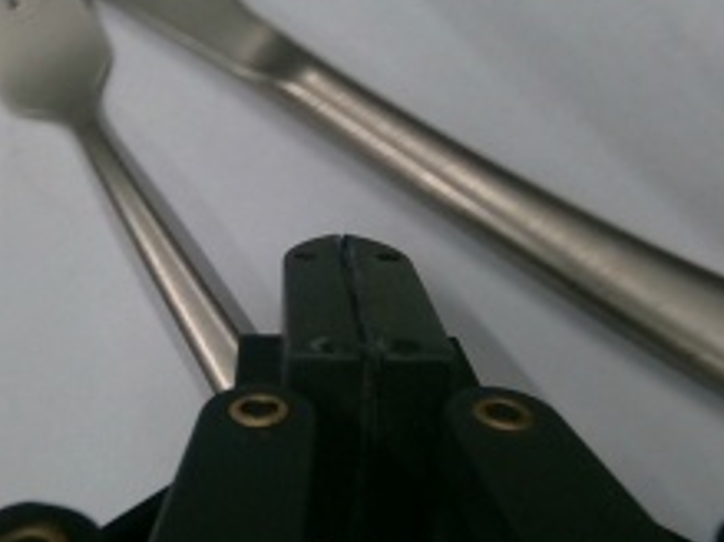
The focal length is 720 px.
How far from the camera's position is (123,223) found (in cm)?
11.7

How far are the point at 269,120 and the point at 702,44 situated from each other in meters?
0.076

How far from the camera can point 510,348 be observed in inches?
4.37

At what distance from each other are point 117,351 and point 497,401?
6.4cm

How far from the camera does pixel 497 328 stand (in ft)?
0.368

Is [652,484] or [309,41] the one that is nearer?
[652,484]

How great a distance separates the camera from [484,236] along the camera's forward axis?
11.6 cm

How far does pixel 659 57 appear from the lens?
12.9 cm

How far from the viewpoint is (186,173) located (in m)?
0.120

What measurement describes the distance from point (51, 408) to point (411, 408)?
0.063 m

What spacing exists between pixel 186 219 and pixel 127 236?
1.0 cm

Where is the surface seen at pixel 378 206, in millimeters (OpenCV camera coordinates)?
(2, -11, 119)

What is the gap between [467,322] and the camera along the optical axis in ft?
0.369

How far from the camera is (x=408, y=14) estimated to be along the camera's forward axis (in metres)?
0.132

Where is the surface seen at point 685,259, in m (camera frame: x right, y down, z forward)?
(0.047, -0.002, 0.113)

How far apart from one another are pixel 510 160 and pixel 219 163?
4.9cm

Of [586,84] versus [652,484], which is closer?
[652,484]

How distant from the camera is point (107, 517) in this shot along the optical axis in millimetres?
101

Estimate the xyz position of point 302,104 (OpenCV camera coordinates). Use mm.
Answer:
(-10, -28, 121)

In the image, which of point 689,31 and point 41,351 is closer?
point 41,351

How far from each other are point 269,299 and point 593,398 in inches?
1.95
